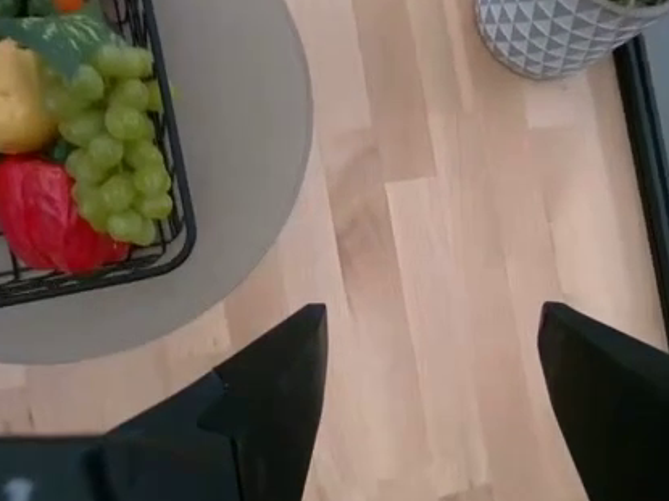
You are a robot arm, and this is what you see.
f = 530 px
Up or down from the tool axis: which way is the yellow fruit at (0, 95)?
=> up
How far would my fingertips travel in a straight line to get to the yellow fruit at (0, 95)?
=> 26.2 centimeters
